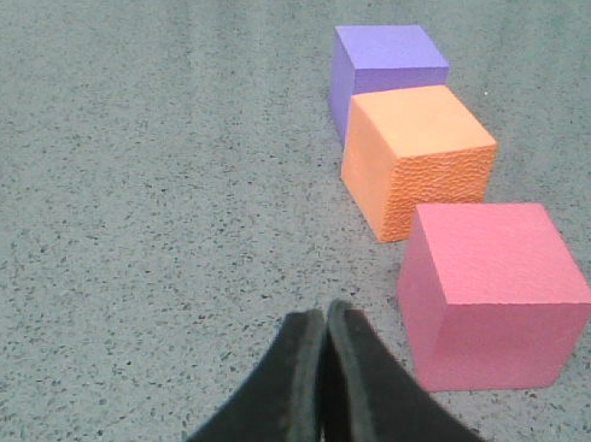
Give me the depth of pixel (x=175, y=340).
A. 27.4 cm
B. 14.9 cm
A. 27.4 cm

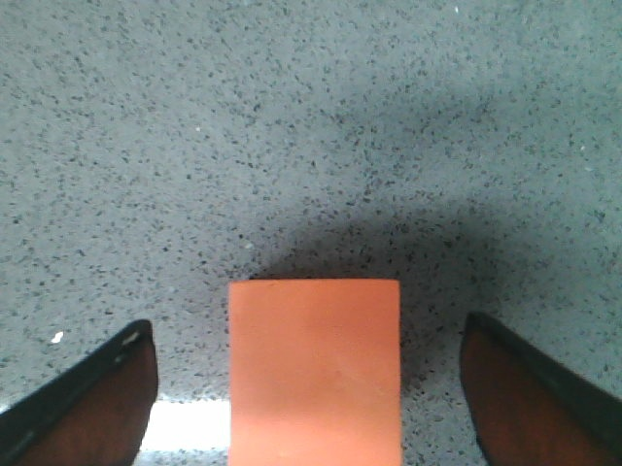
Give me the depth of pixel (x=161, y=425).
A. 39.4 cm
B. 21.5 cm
B. 21.5 cm

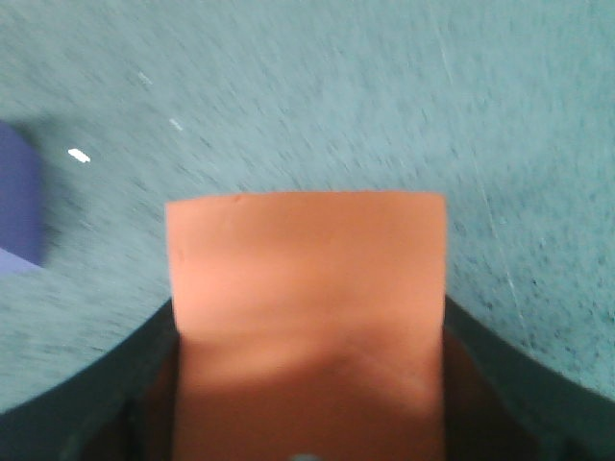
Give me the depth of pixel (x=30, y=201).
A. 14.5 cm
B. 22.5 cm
B. 22.5 cm

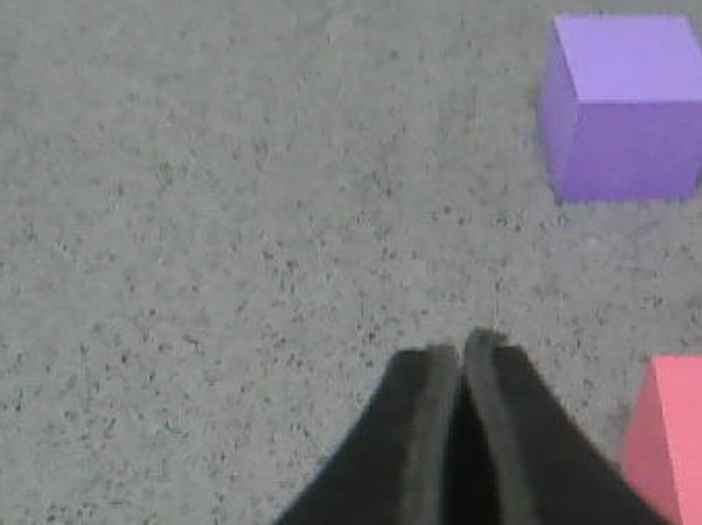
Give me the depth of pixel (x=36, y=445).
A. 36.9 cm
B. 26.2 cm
A. 36.9 cm

